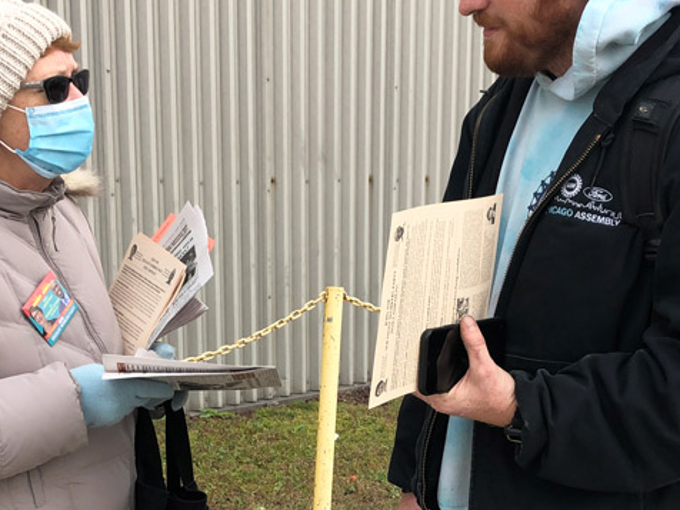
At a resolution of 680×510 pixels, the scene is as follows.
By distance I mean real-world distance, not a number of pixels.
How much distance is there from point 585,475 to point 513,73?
34.0 inches

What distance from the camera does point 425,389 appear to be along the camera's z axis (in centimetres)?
174

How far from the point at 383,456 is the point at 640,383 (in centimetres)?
428

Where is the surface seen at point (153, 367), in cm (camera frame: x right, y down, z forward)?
(-40, 24, 188)

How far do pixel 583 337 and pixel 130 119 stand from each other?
430cm

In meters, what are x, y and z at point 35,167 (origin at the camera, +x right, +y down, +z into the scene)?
(-0.75, -0.22, 2.14)

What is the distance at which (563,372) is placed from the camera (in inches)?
69.4

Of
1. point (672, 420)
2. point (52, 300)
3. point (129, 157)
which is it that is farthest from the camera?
point (129, 157)

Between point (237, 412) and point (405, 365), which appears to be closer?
point (405, 365)

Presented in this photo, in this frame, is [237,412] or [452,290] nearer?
[452,290]

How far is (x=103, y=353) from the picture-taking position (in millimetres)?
2194

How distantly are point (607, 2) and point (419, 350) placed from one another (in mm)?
796

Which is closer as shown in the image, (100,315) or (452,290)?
(452,290)

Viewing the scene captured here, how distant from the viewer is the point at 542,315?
183 centimetres

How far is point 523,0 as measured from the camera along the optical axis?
6.19 feet

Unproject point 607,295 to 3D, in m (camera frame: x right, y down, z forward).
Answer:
(0.53, 0.08, 1.75)

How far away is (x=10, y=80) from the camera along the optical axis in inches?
80.7

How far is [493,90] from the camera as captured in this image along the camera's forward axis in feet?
7.46

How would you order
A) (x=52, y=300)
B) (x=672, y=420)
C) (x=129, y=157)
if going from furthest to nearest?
(x=129, y=157) → (x=52, y=300) → (x=672, y=420)

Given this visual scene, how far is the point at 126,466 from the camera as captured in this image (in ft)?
7.38

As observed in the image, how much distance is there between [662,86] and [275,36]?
4.59 meters

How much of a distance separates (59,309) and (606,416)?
1.23 m

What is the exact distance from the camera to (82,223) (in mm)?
2415
